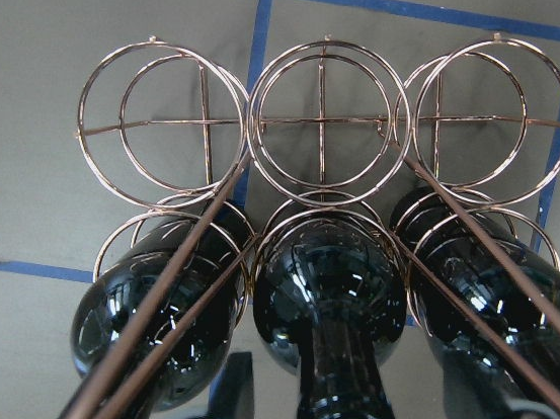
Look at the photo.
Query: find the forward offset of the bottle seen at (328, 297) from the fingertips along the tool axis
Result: 2.5 centimeters
